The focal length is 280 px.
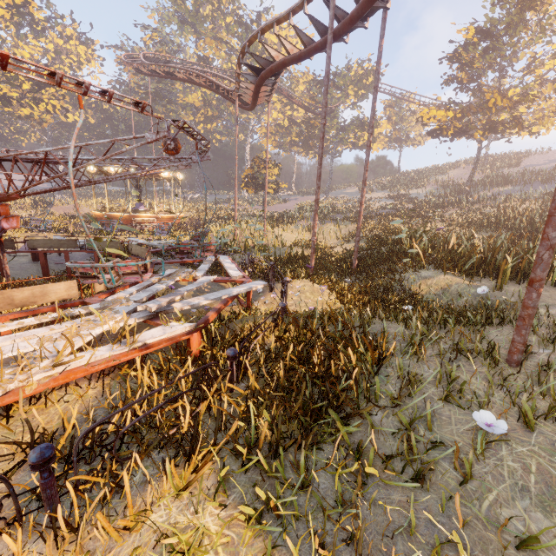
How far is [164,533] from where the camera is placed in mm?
2082

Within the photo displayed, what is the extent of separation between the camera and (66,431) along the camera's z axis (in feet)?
9.27

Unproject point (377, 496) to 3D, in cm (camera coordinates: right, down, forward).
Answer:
(82, 181, 230)

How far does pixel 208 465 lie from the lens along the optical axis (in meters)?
2.26

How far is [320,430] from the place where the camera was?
8.82 feet

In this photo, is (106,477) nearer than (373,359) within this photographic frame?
Yes

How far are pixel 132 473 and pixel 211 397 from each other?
38.2 inches

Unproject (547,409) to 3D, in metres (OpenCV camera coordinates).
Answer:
(2.80, 1.36, 2.88)

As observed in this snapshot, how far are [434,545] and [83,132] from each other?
277ft

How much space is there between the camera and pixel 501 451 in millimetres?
2600

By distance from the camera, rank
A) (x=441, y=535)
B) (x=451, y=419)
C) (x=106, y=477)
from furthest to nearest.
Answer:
1. (x=451, y=419)
2. (x=106, y=477)
3. (x=441, y=535)

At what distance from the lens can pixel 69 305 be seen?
5.14 meters

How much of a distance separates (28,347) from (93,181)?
4.84 metres

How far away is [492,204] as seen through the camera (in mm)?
24734

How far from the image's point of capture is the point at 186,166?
9.33 m

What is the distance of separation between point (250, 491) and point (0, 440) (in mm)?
2799

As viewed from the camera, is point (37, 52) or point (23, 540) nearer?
point (23, 540)

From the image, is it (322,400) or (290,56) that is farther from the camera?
(290,56)

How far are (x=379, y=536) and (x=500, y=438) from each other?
1.63 meters

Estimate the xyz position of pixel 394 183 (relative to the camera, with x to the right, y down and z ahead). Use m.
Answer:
(20.62, -16.64, 49.06)

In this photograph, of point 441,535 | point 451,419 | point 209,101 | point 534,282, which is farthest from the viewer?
point 209,101

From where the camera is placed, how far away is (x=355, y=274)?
36.5ft

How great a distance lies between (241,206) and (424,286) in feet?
139
